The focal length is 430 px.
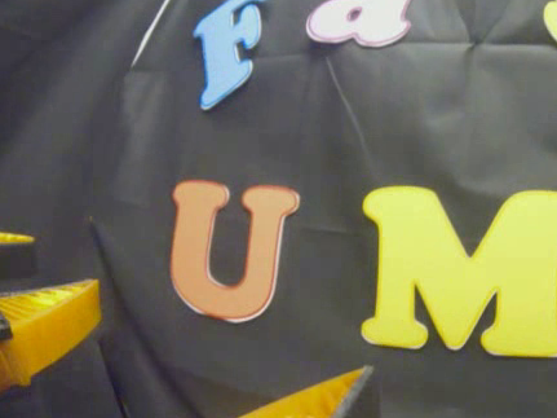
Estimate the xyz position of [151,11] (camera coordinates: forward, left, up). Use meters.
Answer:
(1.494, 0.607, 0.844)

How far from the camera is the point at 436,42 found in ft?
2.463

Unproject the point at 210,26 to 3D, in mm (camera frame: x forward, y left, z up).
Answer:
(1254, 279, 632)

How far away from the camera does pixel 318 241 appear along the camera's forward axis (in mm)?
833

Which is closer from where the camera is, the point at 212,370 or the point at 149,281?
the point at 212,370

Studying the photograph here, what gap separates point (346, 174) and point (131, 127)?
2.947 feet

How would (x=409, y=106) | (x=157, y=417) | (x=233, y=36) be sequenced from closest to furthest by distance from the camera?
1. (x=409, y=106)
2. (x=157, y=417)
3. (x=233, y=36)

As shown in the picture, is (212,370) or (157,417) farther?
(157,417)

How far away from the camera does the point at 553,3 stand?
24.16 inches

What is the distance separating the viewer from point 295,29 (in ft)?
3.342

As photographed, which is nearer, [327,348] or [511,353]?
[511,353]

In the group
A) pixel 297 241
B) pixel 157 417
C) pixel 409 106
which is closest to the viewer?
pixel 409 106

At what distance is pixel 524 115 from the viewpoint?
624 mm

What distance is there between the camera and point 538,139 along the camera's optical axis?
1.983 ft

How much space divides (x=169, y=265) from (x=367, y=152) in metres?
0.627

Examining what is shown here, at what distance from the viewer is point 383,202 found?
0.745 m

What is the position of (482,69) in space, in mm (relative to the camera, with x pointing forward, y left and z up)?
(682, -352, 302)

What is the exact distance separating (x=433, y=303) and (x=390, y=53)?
55.8 cm

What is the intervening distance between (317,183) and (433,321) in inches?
15.19

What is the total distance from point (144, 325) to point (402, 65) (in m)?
0.985

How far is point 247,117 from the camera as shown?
3.423 ft

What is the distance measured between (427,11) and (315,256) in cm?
62.0

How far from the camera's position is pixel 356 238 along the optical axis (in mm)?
781
